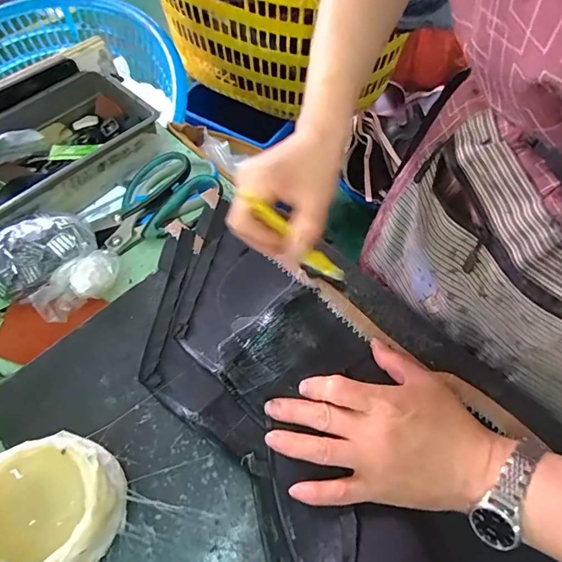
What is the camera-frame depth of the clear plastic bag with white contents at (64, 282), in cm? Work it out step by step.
Opposite edges: (37, 312), (118, 256)
Real size parallel to the image plane ~ 8.8 cm
Apparent size = sqrt((118 - 37)**2 + (312 - 256)**2) = 98 px
Focal length ~ 410 px
Distance = focal length * real size / apparent size = 410 * 8.8 / 98 = 36.8 cm
